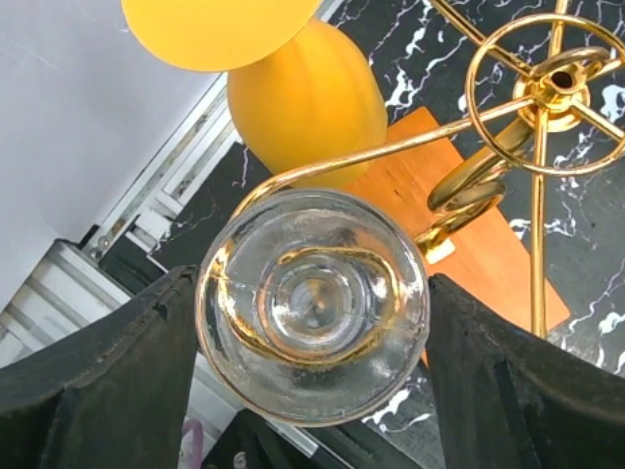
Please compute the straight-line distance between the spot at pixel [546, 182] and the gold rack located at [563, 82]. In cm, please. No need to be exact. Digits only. 34
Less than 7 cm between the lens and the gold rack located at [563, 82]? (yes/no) no
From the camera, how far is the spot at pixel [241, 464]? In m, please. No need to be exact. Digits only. 0.12
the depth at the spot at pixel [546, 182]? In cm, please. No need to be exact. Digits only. 50
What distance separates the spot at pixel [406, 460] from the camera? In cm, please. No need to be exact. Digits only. 9
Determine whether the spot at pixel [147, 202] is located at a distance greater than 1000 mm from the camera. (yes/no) no
